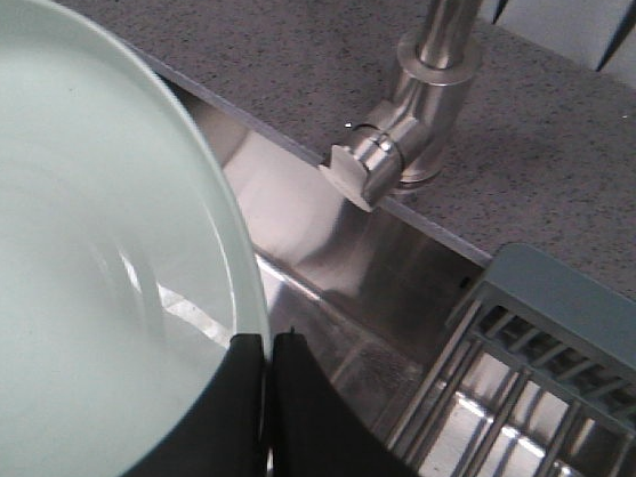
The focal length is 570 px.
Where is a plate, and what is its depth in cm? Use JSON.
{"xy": [81, 272], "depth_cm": 16.1}
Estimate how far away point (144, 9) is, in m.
0.46
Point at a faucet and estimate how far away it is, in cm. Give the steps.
Location: (391, 152)
Edges: (356, 205), (477, 14)
Span in the image = √((477 − 356)² + (205 − 14)²) = 226 px
Real span ≈ 11.1 cm
Depth = focal length × real span ÷ span in the image = 570 × 11.1 ÷ 226 = 28.0 cm
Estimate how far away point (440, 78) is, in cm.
29.4
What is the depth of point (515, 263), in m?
0.34
